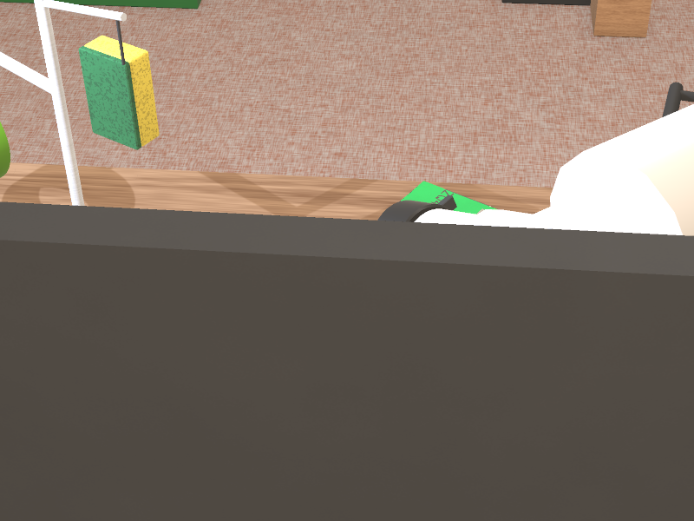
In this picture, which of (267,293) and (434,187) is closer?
(267,293)

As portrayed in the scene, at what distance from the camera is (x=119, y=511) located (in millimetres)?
455

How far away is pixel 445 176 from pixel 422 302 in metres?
2.235

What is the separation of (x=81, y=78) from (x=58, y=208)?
2.650m

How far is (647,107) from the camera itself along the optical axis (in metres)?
2.808

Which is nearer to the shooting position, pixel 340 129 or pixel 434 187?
pixel 434 187

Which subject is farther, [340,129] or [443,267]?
[340,129]

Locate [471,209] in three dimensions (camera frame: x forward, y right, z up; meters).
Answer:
(1.362, 0.139, 0.056)

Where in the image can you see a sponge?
(119,92)

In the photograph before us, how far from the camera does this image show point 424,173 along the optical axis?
2.609 meters

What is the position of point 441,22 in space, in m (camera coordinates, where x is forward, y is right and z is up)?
(3.155, 0.245, 0.614)

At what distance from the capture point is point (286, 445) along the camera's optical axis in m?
0.423

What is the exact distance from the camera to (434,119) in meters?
2.780

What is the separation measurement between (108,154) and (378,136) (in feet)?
1.955

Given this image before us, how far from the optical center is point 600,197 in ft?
1.771

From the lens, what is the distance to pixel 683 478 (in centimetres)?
41.3

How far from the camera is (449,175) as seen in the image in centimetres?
259.9

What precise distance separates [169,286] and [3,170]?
2.899ft
